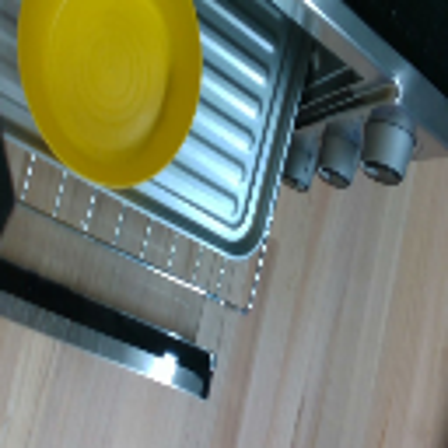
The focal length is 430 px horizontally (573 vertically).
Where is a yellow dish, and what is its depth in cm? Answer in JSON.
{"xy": [106, 89], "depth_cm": 32.3}
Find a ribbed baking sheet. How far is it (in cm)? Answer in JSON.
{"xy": [236, 148], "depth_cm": 36.4}
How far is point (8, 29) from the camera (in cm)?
31.0
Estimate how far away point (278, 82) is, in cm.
37.3
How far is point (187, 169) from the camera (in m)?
0.35
